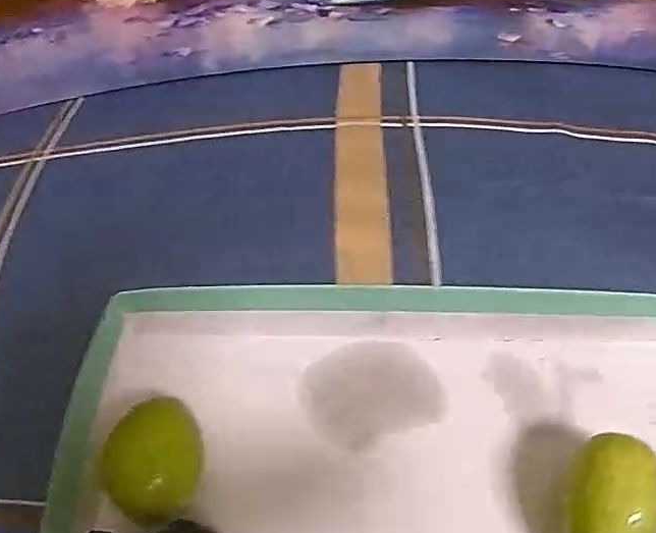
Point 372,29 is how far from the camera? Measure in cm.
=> 39.8 centimetres
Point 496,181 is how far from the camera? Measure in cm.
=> 32.4 centimetres
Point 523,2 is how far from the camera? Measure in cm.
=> 37.8 centimetres
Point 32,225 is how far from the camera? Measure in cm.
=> 34.1 centimetres
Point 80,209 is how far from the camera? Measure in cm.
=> 34.3 centimetres
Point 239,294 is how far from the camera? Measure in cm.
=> 26.2 centimetres
